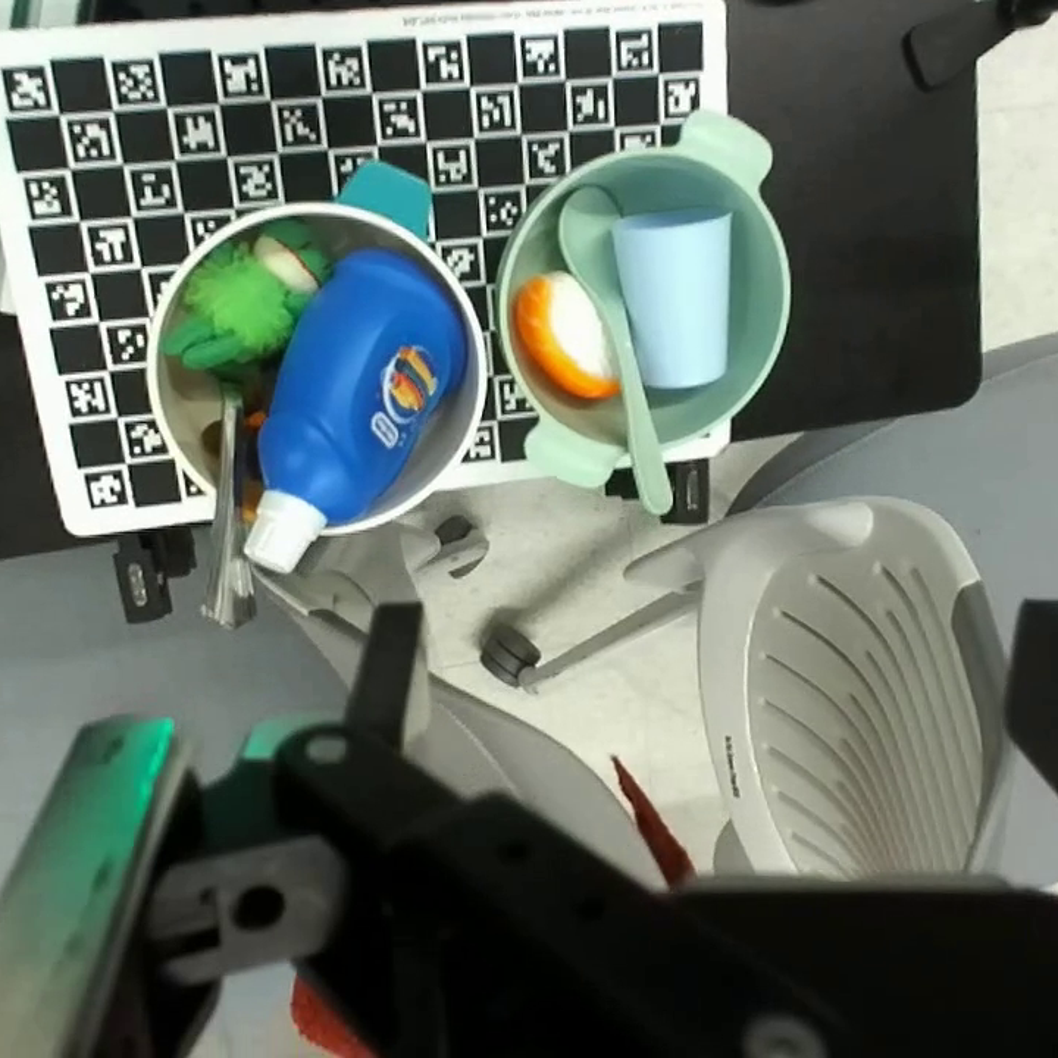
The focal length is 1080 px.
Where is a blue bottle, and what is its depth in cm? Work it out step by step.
Position in the image: (373, 365)
Edge pixels: (245, 548), (430, 276)
Size in pixels = √((430 - 245)² + (548 - 276)²) = 329 px
True size ≈ 14.0 cm
Distance from the camera = focal length × true size / size in pixels = 1080 × 14.0 / 329 = 46.0 cm
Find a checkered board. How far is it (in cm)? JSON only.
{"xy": [163, 127], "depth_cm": 48.6}
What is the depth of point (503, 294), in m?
0.502
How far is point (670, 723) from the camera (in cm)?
145.2
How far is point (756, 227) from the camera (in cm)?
49.6
